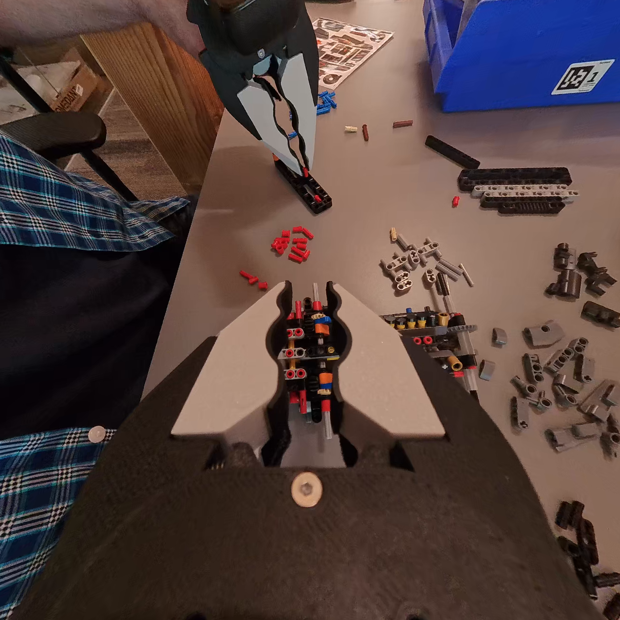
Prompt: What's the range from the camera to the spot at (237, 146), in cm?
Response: About 35.7 centimetres from the camera.

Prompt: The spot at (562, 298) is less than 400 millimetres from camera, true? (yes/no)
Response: yes

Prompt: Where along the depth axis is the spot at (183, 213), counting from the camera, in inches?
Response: Roughly 16.8 inches from the viewpoint.

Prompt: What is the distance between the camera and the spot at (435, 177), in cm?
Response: Somewhere near 29.8 centimetres.

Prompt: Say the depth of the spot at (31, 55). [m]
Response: Depth: 1.783 metres.

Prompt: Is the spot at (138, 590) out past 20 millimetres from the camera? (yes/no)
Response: yes

